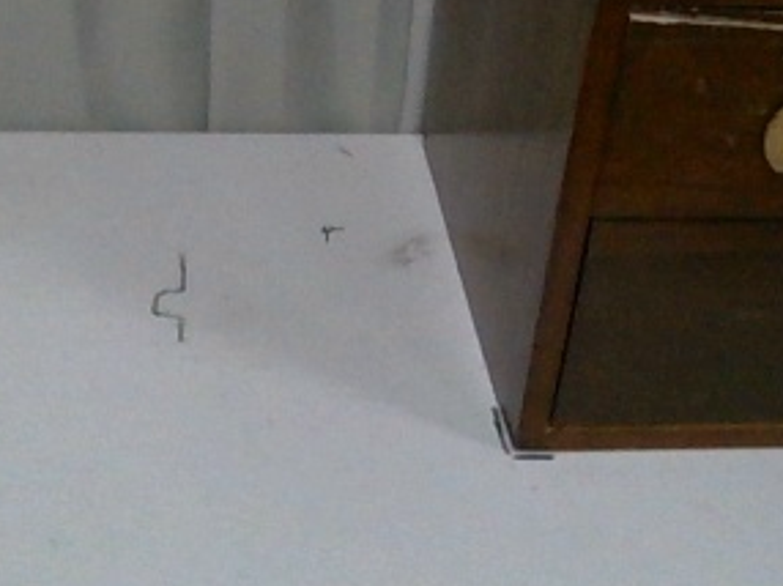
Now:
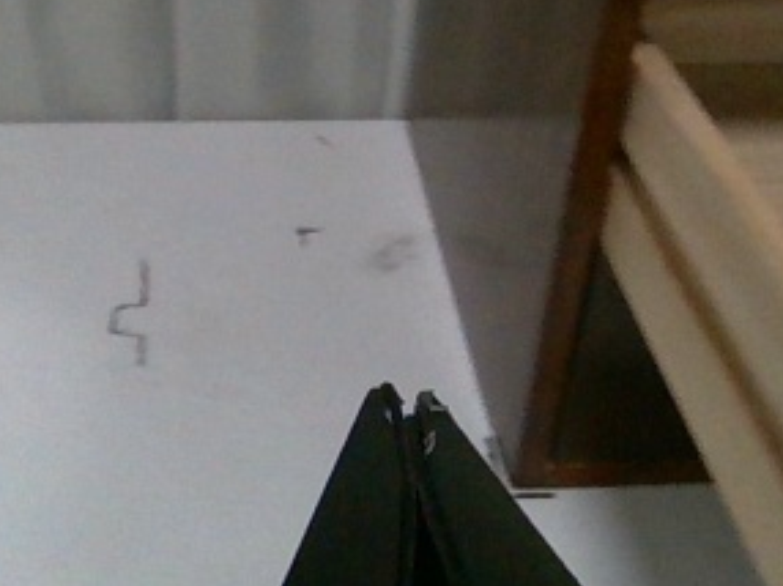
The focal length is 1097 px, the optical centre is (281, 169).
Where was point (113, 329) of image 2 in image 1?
[156, 312]
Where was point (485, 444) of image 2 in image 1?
[491, 413]
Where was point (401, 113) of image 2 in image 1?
[416, 129]
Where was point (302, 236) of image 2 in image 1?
[327, 234]
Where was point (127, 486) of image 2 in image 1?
[170, 443]
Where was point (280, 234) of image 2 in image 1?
[307, 231]
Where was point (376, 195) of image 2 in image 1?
[394, 200]
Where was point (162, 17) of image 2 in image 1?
[199, 36]
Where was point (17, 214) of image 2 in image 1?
[65, 212]
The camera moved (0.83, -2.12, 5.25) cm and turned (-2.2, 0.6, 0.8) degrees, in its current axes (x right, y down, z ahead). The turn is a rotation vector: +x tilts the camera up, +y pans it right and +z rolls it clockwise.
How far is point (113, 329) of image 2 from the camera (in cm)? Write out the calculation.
In image 1: (156, 312)
Lens distortion: small
Without the rotation = (156, 312) rotated by (2.2, -0.6, -0.8) degrees = (147, 271)
Disparity in y = 271 - 329 = -58 px
Pixels from centre = 271 - 169 = 102 px
Depth = (focal length * move down - pixels from centre * move ahead) / disparity = (1097 * (-2.12) - 102 * 5.25) / (-58) = (-2325.64 - 535.5) / (-58) = -2861.14 / (-58) = 49.3 cm
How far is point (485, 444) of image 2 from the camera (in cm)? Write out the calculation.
In image 1: (491, 413)
Lens distortion: small
Without the rotation = (491, 413) rotated by (2.2, -0.6, -0.8) degrees = (481, 366)
Disparity in y = 366 - 444 = -78 px
Pixels from centre = 366 - 169 = 197 px
Depth = (focal length * move down - pixels from centre * move ahead) / disparity = (1097 * (-2.12) - 197 * 5.25) / (-78) = (-2325.64 - 1034.25) / (-78) = -3359.89 / (-78) = 43.1 cm
